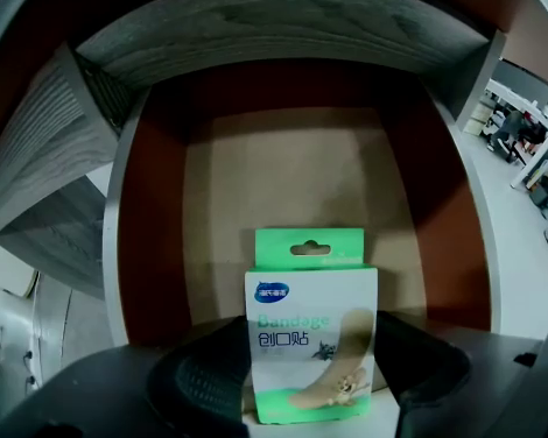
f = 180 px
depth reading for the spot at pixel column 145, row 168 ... 3.7 inches
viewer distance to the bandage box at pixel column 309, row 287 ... 3.0 inches
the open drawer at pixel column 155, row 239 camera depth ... 3.9 inches
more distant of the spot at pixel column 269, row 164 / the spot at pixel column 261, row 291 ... The spot at pixel column 269, row 164
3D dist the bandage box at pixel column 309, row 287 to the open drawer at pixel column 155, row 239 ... 3.6 inches
